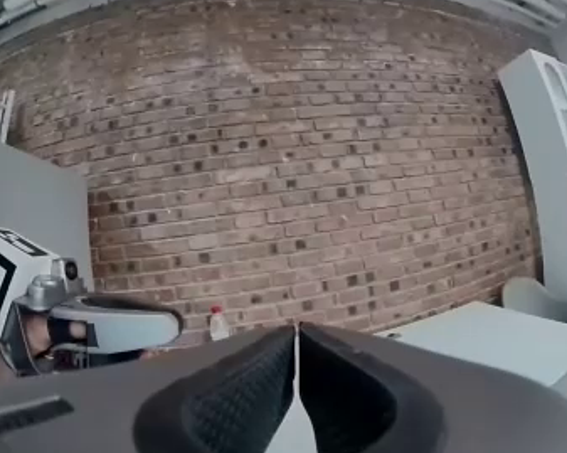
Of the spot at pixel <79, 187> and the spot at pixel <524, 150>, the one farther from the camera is the spot at pixel <524, 150>.
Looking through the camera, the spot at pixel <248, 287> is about 37.1 in away.
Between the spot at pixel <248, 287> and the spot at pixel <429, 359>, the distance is 35.6 in.
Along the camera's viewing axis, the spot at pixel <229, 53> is 38.1 in out.
